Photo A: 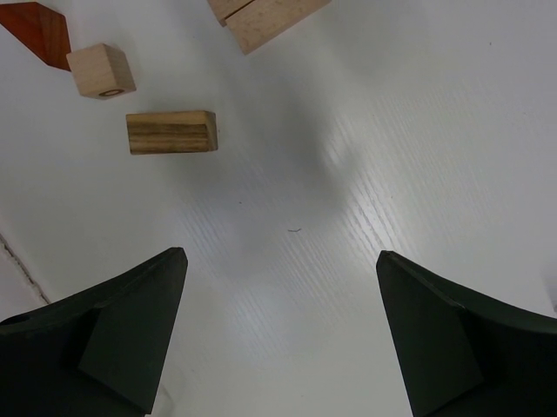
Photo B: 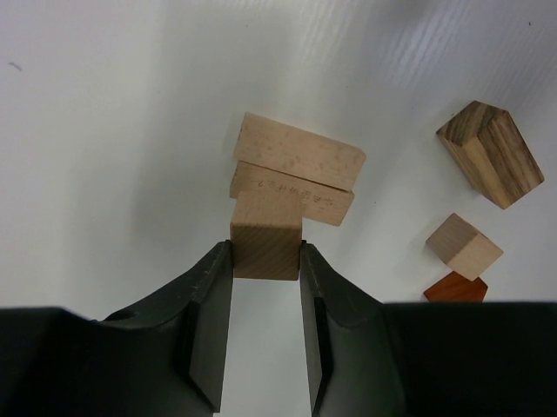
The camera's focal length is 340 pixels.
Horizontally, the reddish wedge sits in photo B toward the right.
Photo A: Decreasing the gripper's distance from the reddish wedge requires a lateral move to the left.
